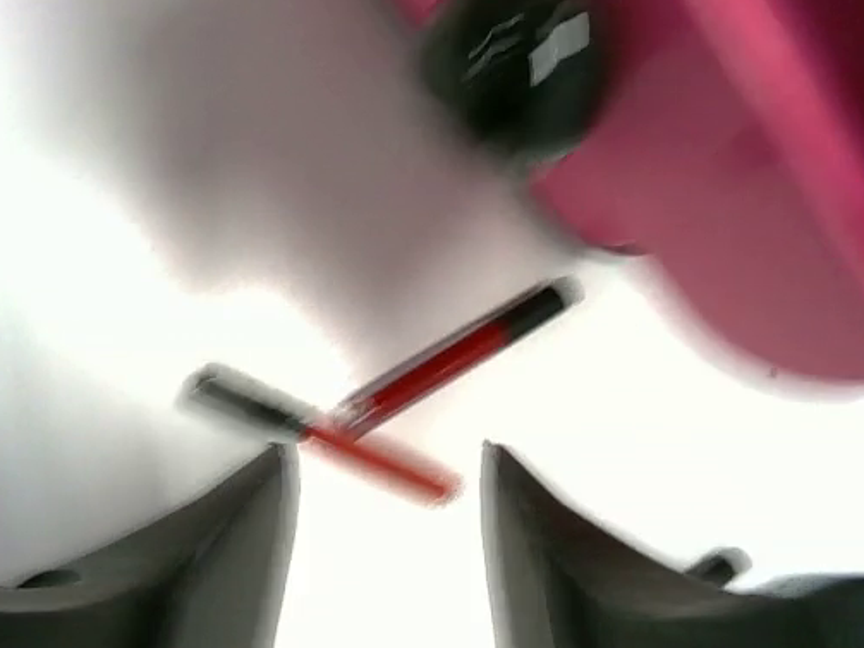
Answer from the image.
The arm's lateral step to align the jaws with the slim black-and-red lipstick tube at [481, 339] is three centimetres right.
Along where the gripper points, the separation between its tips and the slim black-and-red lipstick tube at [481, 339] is ten centimetres.
